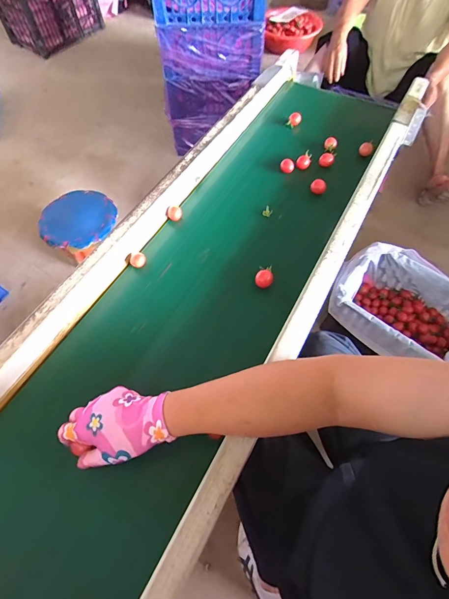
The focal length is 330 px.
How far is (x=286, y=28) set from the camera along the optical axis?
1.953 m

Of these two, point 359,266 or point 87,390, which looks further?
point 359,266

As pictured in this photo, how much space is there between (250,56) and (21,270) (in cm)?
115.1

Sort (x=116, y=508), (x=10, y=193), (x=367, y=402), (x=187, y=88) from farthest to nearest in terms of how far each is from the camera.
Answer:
(x=10, y=193) > (x=187, y=88) > (x=116, y=508) > (x=367, y=402)

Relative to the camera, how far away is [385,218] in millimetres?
1324

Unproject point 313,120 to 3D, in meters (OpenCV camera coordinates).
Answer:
(0.275, -0.551, 1.028)

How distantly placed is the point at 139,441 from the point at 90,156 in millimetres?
1547

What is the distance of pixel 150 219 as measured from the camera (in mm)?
626

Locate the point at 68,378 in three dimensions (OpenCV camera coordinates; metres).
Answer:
(-0.253, 0.129, 0.542)

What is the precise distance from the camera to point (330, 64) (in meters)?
1.245

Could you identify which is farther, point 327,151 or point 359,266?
point 359,266

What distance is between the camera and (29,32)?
2.026 m

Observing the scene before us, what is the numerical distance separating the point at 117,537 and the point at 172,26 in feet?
4.702

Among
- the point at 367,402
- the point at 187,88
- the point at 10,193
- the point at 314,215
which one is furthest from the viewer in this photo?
the point at 10,193

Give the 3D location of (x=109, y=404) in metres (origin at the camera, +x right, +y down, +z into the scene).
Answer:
(-0.143, 0.131, 0.414)

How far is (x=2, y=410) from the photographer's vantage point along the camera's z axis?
1.605 ft

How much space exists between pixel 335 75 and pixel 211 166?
0.938m

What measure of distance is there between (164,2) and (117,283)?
3.436 feet

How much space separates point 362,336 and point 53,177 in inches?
57.27

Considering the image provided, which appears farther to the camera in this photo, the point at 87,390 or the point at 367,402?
the point at 87,390

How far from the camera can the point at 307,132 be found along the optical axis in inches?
42.63

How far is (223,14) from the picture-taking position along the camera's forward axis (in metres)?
1.121

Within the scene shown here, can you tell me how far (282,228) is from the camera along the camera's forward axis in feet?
2.166
